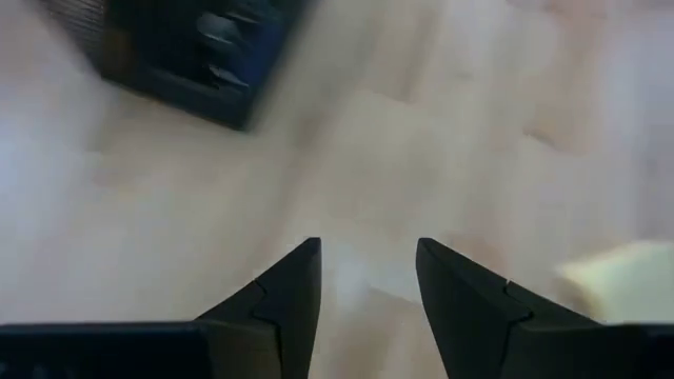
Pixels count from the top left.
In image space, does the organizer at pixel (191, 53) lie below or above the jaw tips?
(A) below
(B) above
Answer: B
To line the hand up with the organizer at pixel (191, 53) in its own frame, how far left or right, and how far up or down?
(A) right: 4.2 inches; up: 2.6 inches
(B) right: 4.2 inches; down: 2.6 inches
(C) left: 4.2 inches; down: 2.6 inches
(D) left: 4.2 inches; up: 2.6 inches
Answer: D
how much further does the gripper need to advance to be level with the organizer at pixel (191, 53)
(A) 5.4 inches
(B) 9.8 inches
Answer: A
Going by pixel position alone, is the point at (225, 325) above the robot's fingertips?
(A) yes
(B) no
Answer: B
